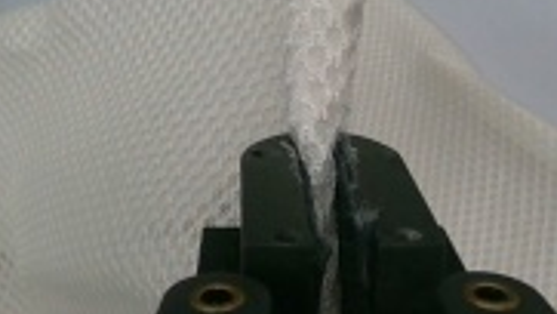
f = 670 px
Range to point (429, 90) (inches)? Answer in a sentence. Point (429, 90) has a depth from the camera of 10.1 inches.
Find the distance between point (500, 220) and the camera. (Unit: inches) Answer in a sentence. The depth of point (500, 220) is 9.0 inches.
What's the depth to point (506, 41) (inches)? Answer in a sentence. Looking through the camera, point (506, 41) is about 11.1 inches away.
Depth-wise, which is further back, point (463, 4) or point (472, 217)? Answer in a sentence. In this photo, of point (463, 4) and point (472, 217), the more distant one is point (463, 4).
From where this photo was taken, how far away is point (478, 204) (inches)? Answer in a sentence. The estimated depth of point (478, 204) from the camera is 9.1 inches.
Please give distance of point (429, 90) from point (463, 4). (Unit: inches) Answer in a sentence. The estimated distance from point (463, 4) to point (429, 90) is 2.5 inches.
